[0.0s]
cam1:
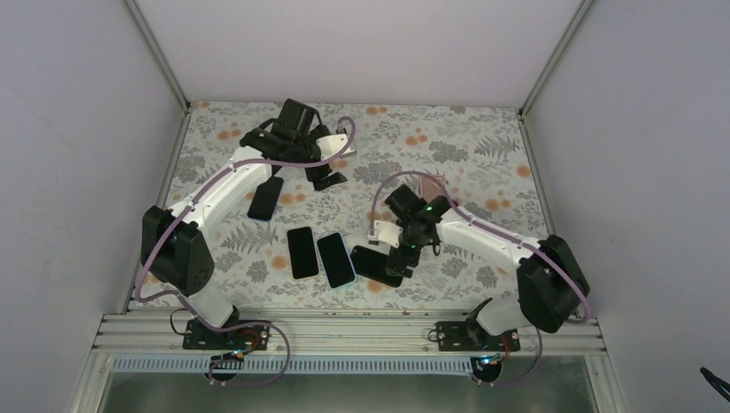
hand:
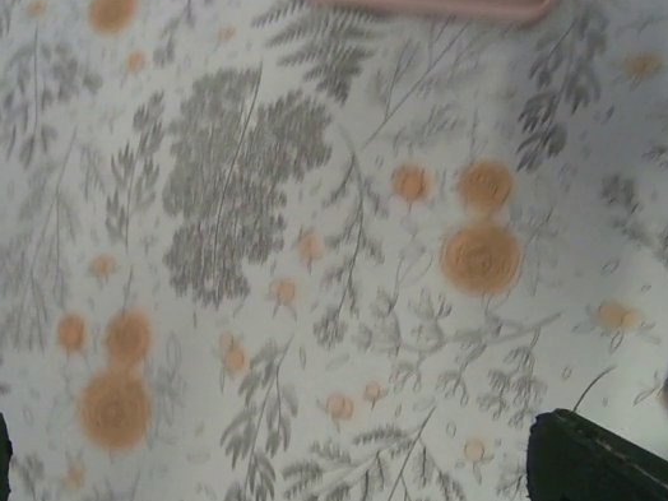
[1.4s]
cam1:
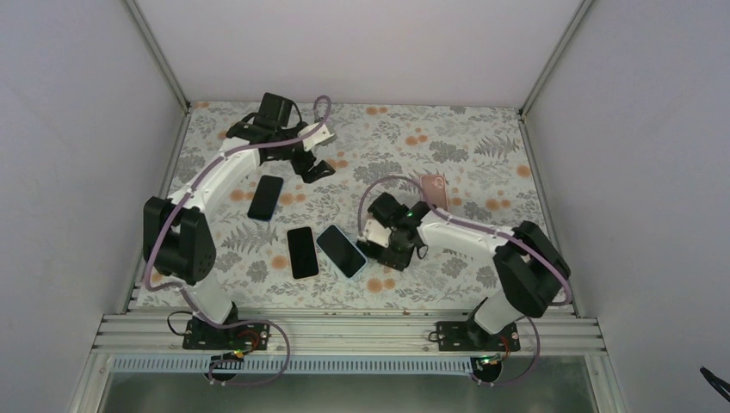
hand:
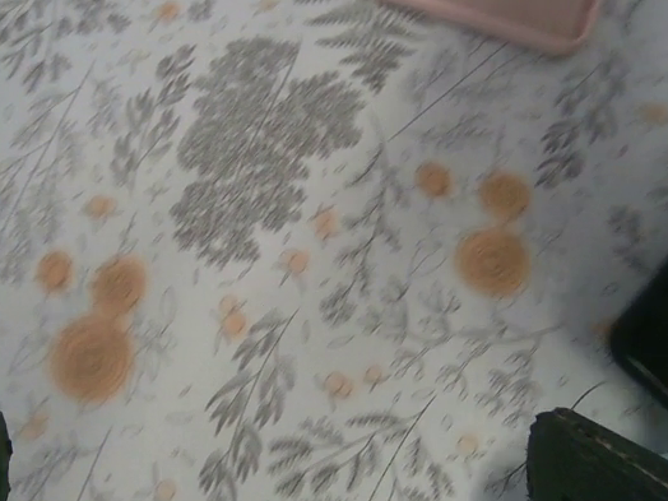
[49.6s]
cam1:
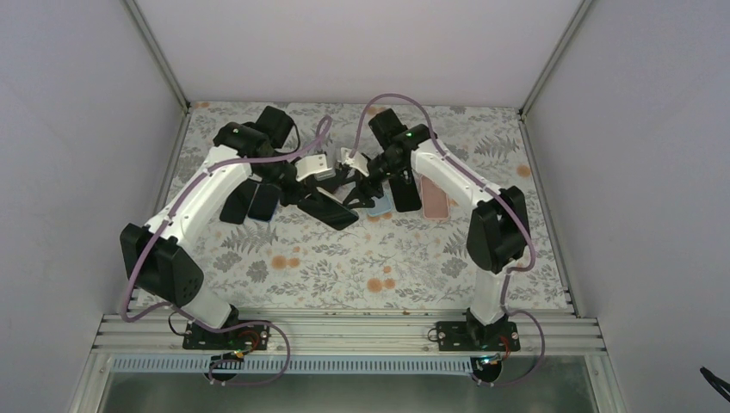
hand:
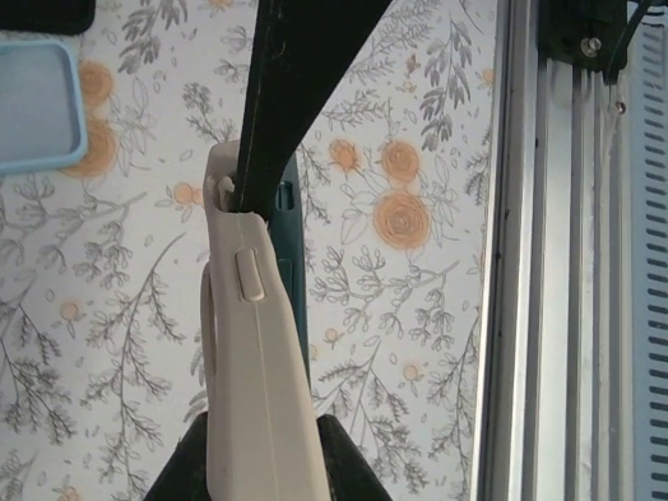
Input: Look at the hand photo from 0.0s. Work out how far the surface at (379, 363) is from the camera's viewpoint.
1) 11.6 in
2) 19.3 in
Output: 1) 11.6 in
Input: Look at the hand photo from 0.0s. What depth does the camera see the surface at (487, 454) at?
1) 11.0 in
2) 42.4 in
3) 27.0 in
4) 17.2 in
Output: 1) 11.0 in
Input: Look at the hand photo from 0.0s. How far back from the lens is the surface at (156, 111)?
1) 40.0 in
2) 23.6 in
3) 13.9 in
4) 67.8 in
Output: 3) 13.9 in
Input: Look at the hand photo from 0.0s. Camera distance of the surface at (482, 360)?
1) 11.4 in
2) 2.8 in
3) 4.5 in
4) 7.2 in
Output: 1) 11.4 in
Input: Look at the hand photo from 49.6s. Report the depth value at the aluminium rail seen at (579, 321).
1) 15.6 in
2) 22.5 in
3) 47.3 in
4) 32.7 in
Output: 1) 15.6 in
